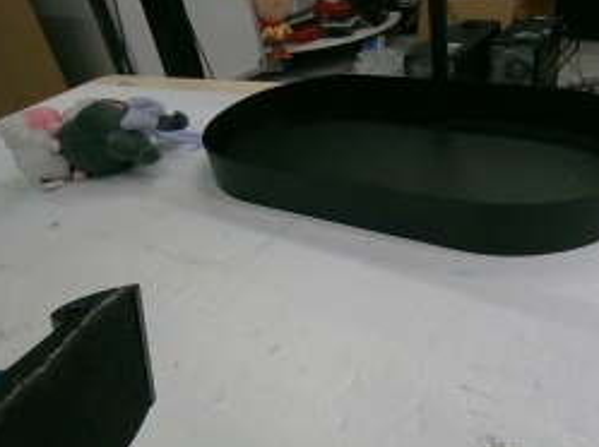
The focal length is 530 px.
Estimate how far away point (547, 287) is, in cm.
23.7
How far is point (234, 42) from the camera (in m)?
2.242
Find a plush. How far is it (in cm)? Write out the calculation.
Position in the image: (80, 145)
Opposite edges: (14, 155), (185, 115)
Size in pixels = √((185 − 14)² + (155 − 115)²) = 176 px
True size ≈ 13.4 cm
Distance = focal length × true size / size in pixels = 530 × 13.4 / 176 = 40.4 cm
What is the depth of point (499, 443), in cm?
17.9
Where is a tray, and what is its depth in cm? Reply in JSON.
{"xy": [482, 169], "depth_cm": 33.3}
